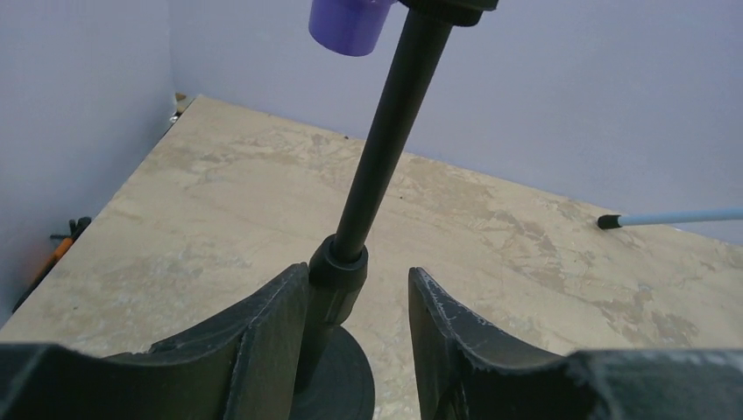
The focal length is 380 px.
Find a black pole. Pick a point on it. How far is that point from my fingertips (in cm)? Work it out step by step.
Where the fingertips would meet: at (357, 274), depth ≈ 14.8 cm
Black pole: at (424, 37), depth ≈ 9.4 cm
Forward = object depth - fingertip depth = 9.4 - 14.8 = -5.4 cm
Right of the fingertips ≈ 1.9 cm
Down from the fingertips ≈ -6.8 cm
Straight-line distance = √(forward² + right² + down²) = √((-5.4)² + 1.9² + (-6.8)²) = 8.9 cm
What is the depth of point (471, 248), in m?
0.401
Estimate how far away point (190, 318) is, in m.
0.264
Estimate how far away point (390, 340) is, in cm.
29.7
